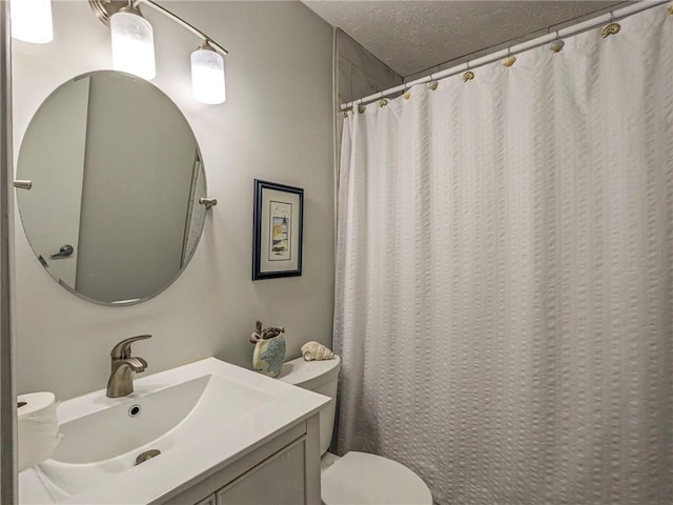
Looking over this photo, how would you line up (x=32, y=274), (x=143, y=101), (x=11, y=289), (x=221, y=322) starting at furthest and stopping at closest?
(x=221, y=322) → (x=143, y=101) → (x=32, y=274) → (x=11, y=289)

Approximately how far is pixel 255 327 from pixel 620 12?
1.65 m

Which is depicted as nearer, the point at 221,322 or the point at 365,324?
the point at 221,322

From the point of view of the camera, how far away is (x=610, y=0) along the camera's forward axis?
5.41ft

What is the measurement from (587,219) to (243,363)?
1.34 meters

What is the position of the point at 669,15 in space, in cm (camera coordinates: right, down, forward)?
(99, -71, 105)

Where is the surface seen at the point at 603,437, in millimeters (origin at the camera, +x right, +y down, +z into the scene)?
(871, 603, 1146)

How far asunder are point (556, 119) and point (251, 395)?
1356 millimetres

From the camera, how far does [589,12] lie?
1759 mm

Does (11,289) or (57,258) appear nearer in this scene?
(11,289)

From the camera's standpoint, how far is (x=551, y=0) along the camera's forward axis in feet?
5.51

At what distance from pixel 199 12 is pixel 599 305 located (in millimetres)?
1685

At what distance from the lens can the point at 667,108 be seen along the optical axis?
107 centimetres

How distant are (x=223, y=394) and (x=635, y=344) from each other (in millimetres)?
1288

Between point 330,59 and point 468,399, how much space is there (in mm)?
1735

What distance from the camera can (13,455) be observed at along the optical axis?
273 millimetres

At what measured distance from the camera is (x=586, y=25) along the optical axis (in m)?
1.17

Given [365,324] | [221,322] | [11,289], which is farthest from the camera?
[365,324]

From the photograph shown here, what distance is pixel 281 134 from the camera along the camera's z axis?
5.04 ft

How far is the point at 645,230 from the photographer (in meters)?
1.09

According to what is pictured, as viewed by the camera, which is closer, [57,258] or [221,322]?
[57,258]

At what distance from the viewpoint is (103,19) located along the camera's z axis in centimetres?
99

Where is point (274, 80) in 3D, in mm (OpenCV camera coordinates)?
(-265, -739, 1508)
